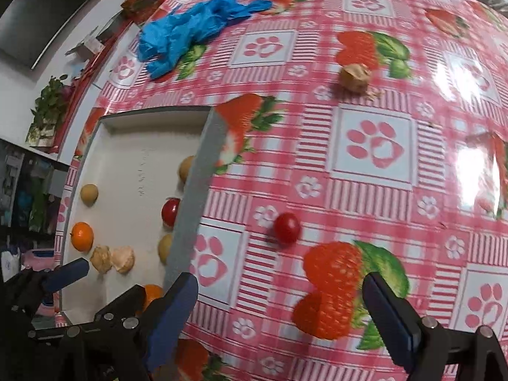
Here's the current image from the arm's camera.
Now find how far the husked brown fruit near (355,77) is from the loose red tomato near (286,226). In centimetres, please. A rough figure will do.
roughly 14 cm
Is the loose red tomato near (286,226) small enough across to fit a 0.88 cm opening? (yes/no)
no
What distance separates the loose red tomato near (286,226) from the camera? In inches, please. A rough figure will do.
roughly 6 in
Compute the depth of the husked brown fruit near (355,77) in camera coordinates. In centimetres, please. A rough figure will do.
roughly 16 cm
